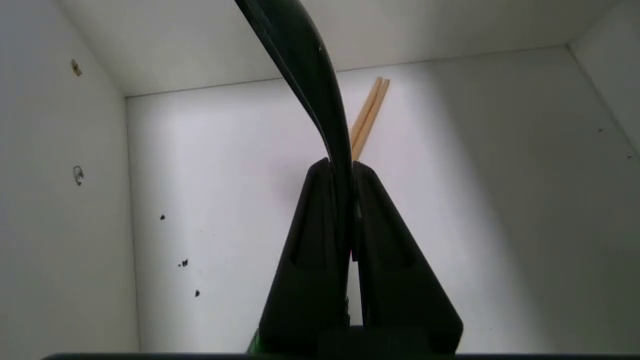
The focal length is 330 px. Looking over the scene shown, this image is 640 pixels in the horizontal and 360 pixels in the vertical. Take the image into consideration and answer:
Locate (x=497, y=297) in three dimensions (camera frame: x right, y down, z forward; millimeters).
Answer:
(120, 78, 216)

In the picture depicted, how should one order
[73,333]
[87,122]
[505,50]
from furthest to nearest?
1. [505,50]
2. [87,122]
3. [73,333]

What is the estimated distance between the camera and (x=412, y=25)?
24.4cm

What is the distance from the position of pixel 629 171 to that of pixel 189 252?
13.18 inches

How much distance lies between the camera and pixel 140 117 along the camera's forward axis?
0.788ft

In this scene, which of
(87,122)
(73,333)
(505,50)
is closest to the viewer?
(73,333)

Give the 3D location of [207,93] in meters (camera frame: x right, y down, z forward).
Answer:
(-0.085, -0.067, 0.252)

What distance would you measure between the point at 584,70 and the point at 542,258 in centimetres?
17.9

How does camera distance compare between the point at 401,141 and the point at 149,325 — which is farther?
the point at 401,141

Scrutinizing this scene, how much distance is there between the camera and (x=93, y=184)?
0.574 ft

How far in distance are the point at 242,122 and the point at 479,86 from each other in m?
0.198

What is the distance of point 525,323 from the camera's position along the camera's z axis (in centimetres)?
21.1

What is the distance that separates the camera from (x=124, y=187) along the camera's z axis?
0.697ft

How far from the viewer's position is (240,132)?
243mm

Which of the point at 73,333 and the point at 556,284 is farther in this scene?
the point at 556,284

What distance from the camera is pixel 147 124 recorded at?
0.239 m

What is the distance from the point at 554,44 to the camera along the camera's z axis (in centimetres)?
28.7

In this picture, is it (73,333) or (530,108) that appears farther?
(530,108)

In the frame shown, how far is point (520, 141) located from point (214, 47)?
0.793 ft

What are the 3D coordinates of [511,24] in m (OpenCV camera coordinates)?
(0.156, -0.125, 0.261)

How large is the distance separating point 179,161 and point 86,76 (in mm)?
73

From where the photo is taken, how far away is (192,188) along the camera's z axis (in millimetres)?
225

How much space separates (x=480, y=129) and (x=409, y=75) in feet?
0.238
